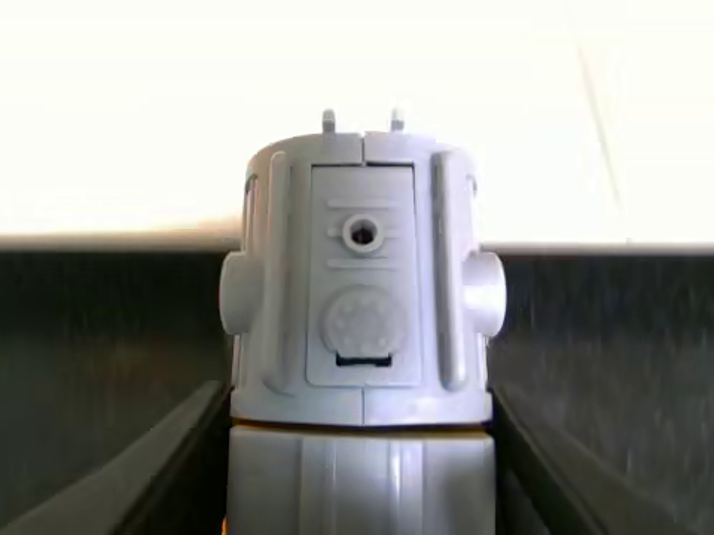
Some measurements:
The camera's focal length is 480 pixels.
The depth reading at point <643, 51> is twenty-two centimetres.
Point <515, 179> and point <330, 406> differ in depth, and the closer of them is point <330, 406>.
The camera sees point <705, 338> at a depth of twenty-seven centimetres.
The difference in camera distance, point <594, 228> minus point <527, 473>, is twelve centimetres.
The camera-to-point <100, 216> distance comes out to seventeen centimetres.
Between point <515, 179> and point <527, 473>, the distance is fourteen centimetres.
